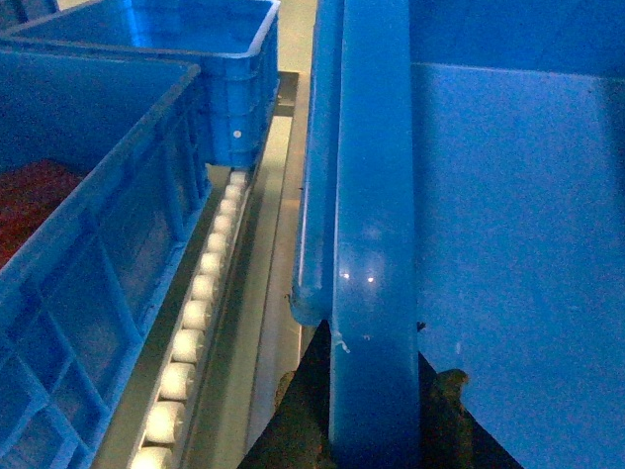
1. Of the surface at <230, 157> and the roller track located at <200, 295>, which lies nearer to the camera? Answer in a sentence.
When the surface at <230, 157> and the roller track located at <200, 295> are compared by distance to the camera, the closer is the roller track located at <200, 295>.
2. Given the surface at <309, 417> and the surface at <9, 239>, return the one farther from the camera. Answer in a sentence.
Of the two, the surface at <309, 417> and the surface at <9, 239>, the farther is the surface at <9, 239>.
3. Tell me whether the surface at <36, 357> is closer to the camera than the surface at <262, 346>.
Yes
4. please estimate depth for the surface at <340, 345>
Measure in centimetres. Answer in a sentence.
In camera coordinates, the surface at <340, 345> has a depth of 6.9 centimetres.
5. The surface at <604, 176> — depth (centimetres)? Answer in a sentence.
From where the picture was taken, the surface at <604, 176> is about 26.0 centimetres away.
